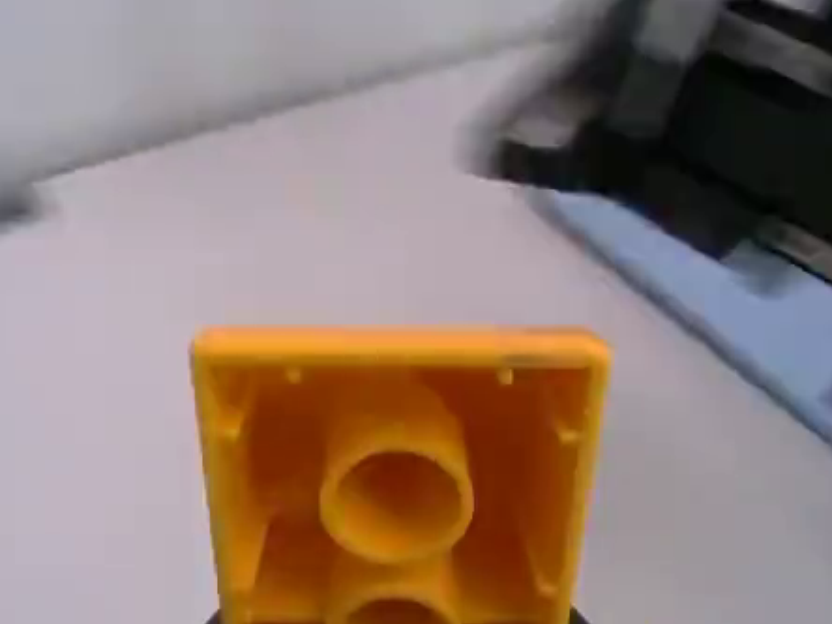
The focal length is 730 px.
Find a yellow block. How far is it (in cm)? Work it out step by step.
Pixel: (398, 475)
Endpoints: (218, 565), (576, 565)
Size in the image = 576 - 218 = 358 px
Physical size ~ 3.3 cm
Distance from the camera = focal length * physical size / size in the image = 730 * 3.3 / 358 = 6.7 cm
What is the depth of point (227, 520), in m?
0.067
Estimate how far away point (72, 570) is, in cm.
30.9
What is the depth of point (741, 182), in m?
0.226
